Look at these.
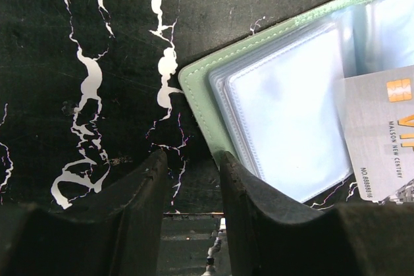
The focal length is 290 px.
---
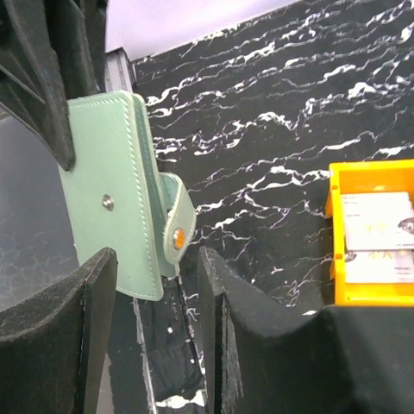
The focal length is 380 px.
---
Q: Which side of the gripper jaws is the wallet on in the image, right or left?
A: left
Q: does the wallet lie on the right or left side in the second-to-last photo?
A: right
